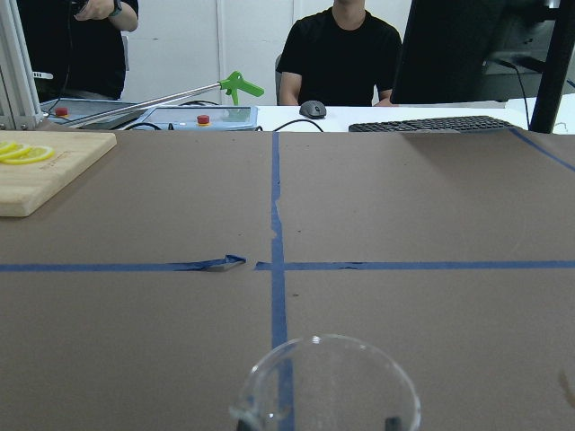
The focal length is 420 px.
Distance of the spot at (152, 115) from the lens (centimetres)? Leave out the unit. 106.9
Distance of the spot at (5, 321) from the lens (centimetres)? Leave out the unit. 26.7
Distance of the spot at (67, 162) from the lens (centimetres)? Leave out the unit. 48.6
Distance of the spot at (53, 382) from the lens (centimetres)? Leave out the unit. 22.5
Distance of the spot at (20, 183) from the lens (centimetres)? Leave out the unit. 42.5
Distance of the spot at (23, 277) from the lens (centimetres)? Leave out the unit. 31.1
